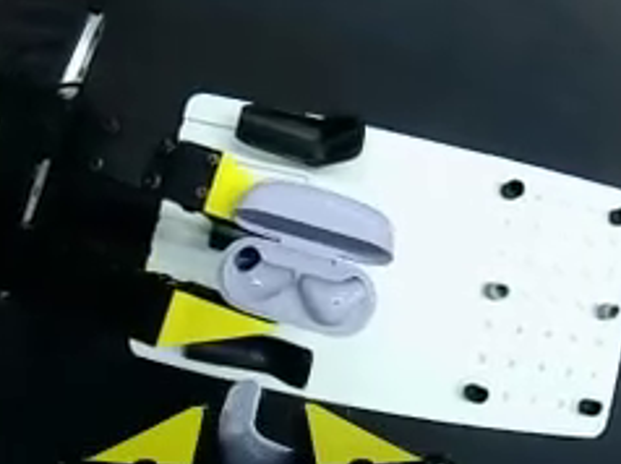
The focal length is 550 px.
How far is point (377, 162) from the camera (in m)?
0.313
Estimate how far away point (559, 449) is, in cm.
28.9
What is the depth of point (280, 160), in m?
0.314
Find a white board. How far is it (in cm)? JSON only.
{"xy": [541, 348], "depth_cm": 29.4}
